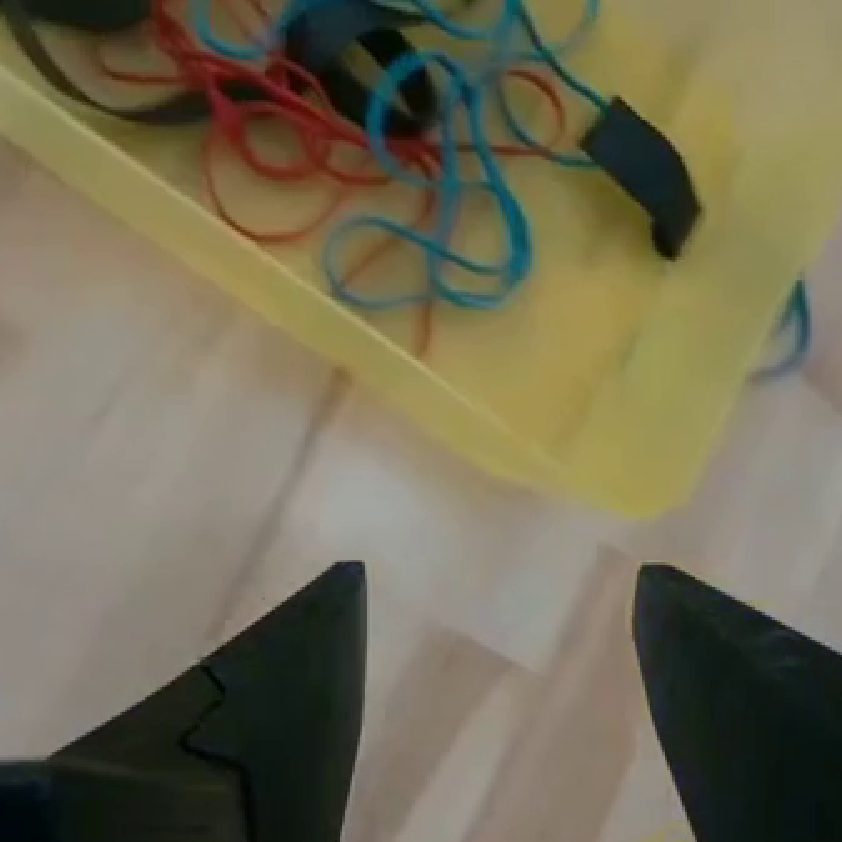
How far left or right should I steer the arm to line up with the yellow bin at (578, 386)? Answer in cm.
Right: 3.8 cm
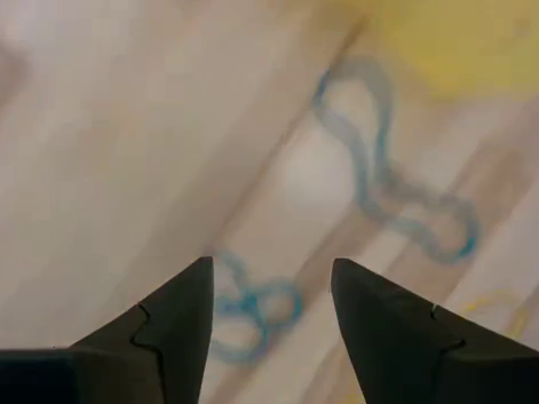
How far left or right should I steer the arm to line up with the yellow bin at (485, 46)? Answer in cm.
Right: 13.5 cm
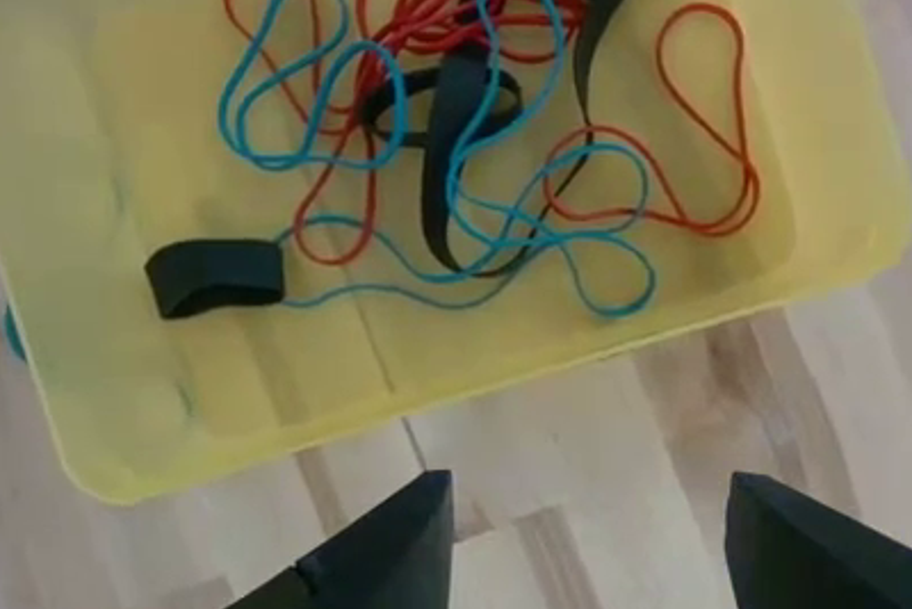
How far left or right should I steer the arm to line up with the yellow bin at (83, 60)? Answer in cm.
Left: 17.8 cm
